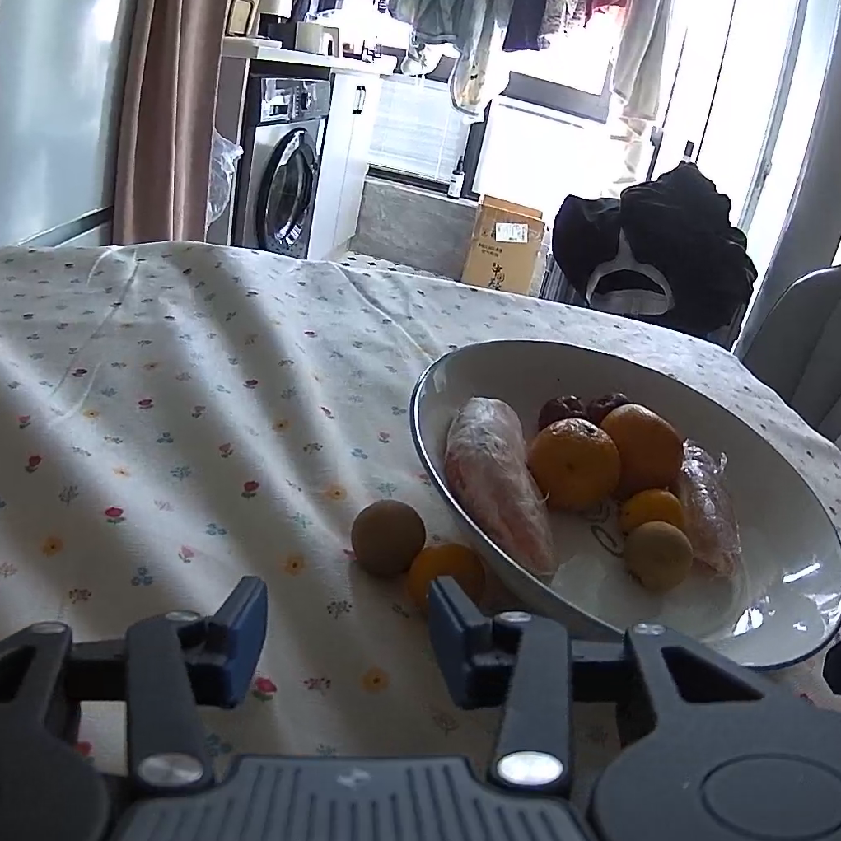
If the white bowl located at x=786, y=602 were dragged vertically to the bottom of the photo, would the bottom-right quarter contain it?
yes
Once the photo is flipped top to bottom, which side of the frame holds the floral cloth located at x=91, y=439, left or right?
left
In Hebrew reading order, which of the small orange located at x=571, y=457 or the brown round fruit located at x=388, y=532 would be read last?
the brown round fruit
